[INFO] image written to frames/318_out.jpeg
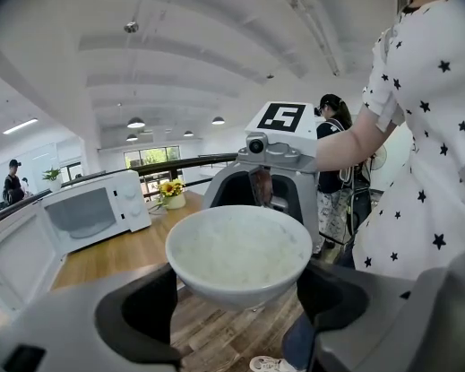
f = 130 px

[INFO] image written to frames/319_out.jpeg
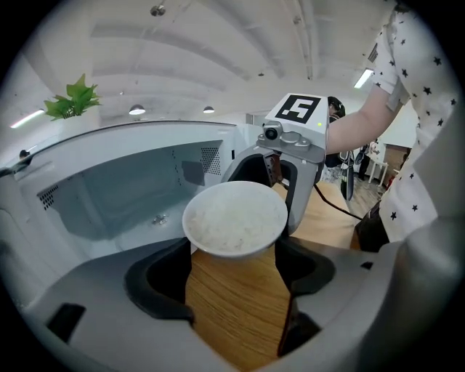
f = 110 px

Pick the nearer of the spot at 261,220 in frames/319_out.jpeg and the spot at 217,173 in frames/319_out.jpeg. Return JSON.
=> {"value": "spot at 261,220 in frames/319_out.jpeg"}
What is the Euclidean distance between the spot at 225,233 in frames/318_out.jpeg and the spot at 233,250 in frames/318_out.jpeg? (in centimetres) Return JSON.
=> {"value_cm": 1.7}
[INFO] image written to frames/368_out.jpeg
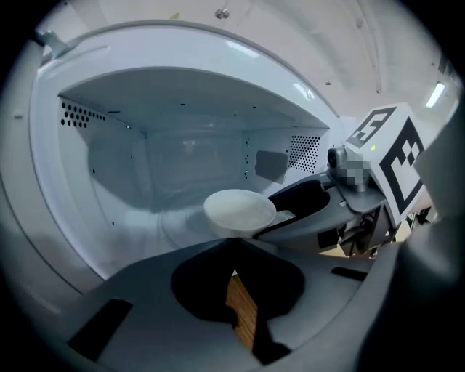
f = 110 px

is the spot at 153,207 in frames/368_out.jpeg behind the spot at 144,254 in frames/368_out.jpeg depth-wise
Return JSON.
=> {"value": true}
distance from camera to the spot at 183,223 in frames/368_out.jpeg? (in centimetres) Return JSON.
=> {"value_cm": 19.3}
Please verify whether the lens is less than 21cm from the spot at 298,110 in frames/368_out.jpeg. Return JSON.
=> {"value": true}
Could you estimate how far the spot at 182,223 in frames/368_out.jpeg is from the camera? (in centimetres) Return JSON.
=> {"value_cm": 19.2}
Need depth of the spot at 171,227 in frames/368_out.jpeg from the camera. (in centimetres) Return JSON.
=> {"value_cm": 17.7}
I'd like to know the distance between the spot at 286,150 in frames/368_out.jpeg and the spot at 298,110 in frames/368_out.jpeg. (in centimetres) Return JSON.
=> {"value_cm": 13.2}
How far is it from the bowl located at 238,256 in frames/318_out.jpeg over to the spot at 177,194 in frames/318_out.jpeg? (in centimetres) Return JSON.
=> {"value_cm": 71.1}
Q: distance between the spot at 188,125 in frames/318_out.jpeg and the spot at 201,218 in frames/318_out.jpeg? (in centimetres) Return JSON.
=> {"value_cm": 687.5}
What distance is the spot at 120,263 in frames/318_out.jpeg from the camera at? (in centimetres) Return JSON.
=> {"value_cm": 33.2}
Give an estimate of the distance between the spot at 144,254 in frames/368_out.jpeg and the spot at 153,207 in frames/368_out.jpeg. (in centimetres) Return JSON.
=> {"value_cm": 14.0}
